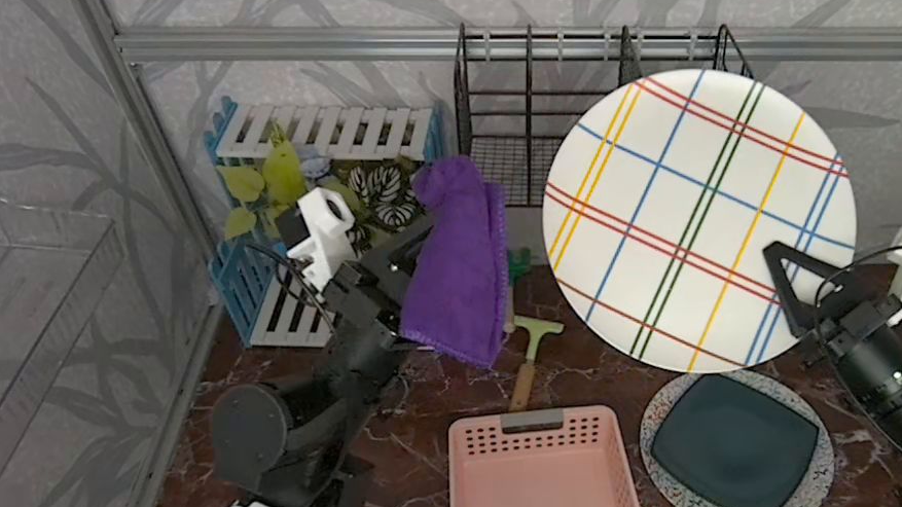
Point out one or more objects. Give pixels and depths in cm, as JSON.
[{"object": "colourful squiggle round plate", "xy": [727, 451], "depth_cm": 97.5}, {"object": "dark green square plate", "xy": [734, 446], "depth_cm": 97.8}, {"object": "purple cloth", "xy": [456, 294], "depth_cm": 51.0}, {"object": "plaid striped white plate", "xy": [671, 193], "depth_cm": 62.4}, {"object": "green toy hoe", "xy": [527, 373], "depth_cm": 106.4}, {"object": "potted plant in yellow pot", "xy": [377, 184], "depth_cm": 94.5}]
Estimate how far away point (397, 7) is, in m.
0.94
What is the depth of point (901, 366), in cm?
56.7
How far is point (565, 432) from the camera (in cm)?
97.7
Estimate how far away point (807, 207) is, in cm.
62.0
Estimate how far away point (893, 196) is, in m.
1.18
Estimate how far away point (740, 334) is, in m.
0.61
